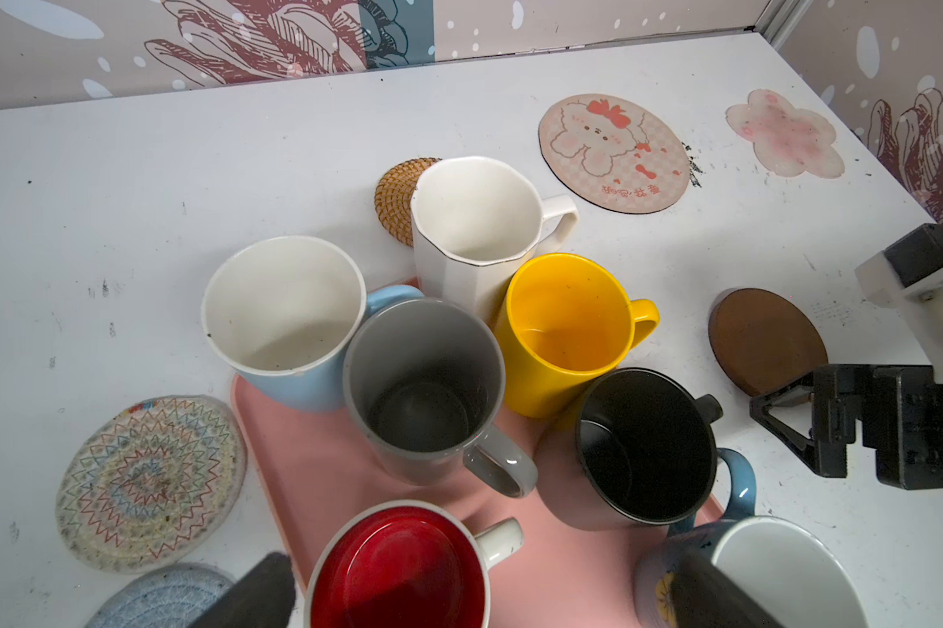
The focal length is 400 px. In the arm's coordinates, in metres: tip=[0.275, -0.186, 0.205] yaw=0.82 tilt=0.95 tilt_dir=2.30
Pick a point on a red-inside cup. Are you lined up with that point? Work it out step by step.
Red-inside cup: pixel (398, 589)
Where the gripper would land if lowered vertically: (439, 565)
Offset right in the image ≈ -0.025 m
Offset up in the image ≈ -0.013 m
Image right, in the arm's axes = (cos(yaw), sin(yaw)) = (cos(0.82), sin(0.82)) = (0.682, 0.731)
Image up, in the arm's axes = (-sin(yaw), cos(yaw)) = (-0.731, 0.682)
Move = offset right × image right + offset up × image up = -0.025 × (0.682, 0.731) + (-0.013) × (-0.731, 0.682) = (-0.008, -0.027) m
New position = tip + move = (0.275, -0.186) + (-0.008, -0.027) = (0.267, -0.213) m
Length of the move = √((-0.008)² + (-0.027)²) = 0.028 m
Lined up (within 0.02 m)? 0.028 ≥ 0.02, so no
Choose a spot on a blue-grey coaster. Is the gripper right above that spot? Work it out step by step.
Blue-grey coaster: pixel (144, 616)
Where the gripper would land if lowered vertically: (439, 565)
Offset right in the image ≈ -0.173 m
Offset up in the image ≈ -0.024 m
Image right, in the arm's axes = (cos(yaw), sin(yaw)) = (cos(0.82), sin(0.82)) = (0.682, 0.731)
Image up, in the arm's axes = (-sin(yaw), cos(yaw)) = (-0.731, 0.682)
Move = offset right × image right + offset up × image up = -0.173 × (0.682, 0.731) + (-0.024) × (-0.731, 0.682) = (-0.100, -0.143) m
New position = tip + move = (0.275, -0.186) + (-0.100, -0.143) = (0.175, -0.329) m
Length of the move = √((-0.100)² + (-0.143)²) = 0.174 m
Lined up (within 0.02 m)? 0.174 ≥ 0.02, so no
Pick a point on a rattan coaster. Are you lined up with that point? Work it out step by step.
Rattan coaster: pixel (398, 181)
Where the gripper would land if lowered vertically: (439, 565)
Offset right in the image ≈ -0.054 m
Offset up in the image ≈ 0.312 m
Image right, in the arm's axes = (cos(yaw), sin(yaw)) = (cos(0.82), sin(0.82)) = (0.682, 0.731)
Image up, in the arm's axes = (-sin(yaw), cos(yaw)) = (-0.731, 0.682)
Move = offset right × image right + offset up × image up = -0.054 × (0.682, 0.731) + 0.312 × (-0.731, 0.682) = (-0.265, 0.173) m
New position = tip + move = (0.275, -0.186) + (-0.265, 0.173) = (0.010, -0.013) m
Length of the move = √((-0.265)² + 0.173²) = 0.316 m
Lined up (within 0.02 m)? 0.316 ≥ 0.02, so no
